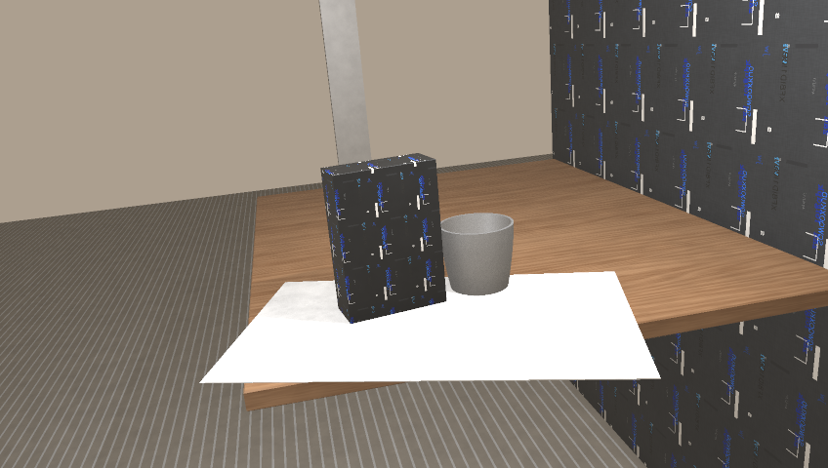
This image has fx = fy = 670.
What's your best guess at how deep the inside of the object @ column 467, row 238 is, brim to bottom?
Approximately 4.0 inches

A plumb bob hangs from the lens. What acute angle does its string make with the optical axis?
Approximately 73°

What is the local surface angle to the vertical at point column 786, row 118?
Approximately 0°

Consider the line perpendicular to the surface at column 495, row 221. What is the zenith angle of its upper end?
Approximately 87°

